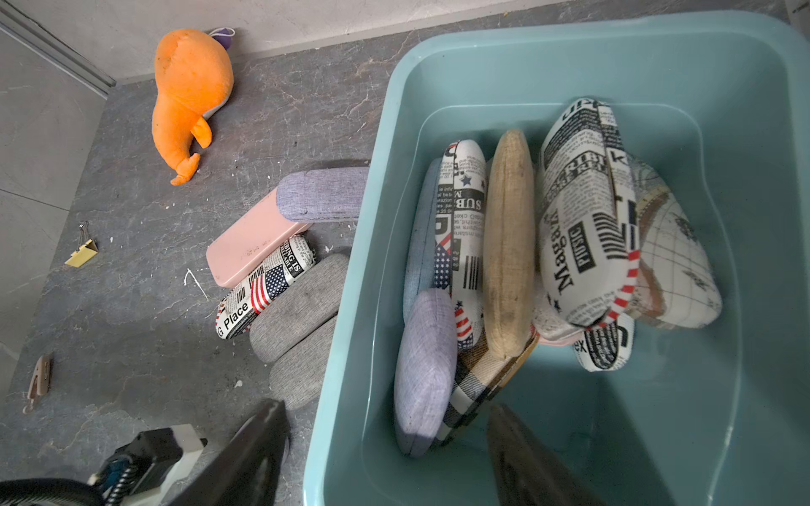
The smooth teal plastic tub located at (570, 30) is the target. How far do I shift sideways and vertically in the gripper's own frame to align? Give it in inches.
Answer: right 4.5, up 5.0
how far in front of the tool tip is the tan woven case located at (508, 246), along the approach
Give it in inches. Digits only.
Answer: 4.3
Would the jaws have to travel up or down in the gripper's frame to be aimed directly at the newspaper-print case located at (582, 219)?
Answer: up
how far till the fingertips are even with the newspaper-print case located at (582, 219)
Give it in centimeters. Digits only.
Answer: 8.3
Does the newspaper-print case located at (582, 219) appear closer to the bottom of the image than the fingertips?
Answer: no
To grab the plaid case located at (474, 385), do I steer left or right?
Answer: right
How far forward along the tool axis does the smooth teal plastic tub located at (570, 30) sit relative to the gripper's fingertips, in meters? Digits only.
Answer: 0.161
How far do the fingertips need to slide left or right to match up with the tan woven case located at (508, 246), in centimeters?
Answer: right 7.8
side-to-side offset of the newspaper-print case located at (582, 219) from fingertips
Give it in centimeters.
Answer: right 10.3
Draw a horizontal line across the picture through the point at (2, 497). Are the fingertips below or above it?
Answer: above
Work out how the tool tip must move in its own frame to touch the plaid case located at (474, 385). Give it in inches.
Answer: right 2.8, down 4.7, forward 4.4
